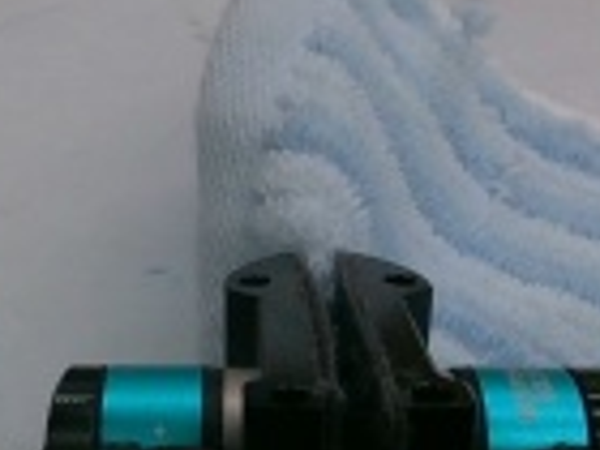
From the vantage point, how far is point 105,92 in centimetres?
20.4

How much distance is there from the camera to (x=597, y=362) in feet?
0.54

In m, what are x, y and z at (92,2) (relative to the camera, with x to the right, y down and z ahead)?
(-0.050, -0.053, 0.224)

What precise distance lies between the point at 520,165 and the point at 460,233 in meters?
0.02

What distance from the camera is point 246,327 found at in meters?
0.10

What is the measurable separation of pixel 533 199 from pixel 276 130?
0.06 meters

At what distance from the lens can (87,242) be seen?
175 mm

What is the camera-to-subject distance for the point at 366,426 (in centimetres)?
8.4

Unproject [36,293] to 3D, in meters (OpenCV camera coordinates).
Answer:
(-0.048, 0.013, 0.166)

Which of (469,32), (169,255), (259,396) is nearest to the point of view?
(259,396)

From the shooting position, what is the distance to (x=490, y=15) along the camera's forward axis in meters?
0.23

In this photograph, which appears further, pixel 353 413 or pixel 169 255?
pixel 169 255

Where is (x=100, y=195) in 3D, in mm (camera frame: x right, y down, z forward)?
(-40, -6, 183)

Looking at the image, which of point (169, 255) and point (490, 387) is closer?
point (490, 387)

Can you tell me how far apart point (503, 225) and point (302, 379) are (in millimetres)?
104

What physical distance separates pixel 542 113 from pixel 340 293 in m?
0.11

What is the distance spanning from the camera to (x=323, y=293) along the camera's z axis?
4.33 inches

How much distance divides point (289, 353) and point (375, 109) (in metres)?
0.09

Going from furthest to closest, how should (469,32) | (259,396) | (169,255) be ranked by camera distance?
(469,32)
(169,255)
(259,396)

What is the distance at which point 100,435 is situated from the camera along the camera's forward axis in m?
0.08

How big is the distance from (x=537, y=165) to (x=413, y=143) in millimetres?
31

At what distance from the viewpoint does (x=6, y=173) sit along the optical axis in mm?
185

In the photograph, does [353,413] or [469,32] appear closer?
[353,413]
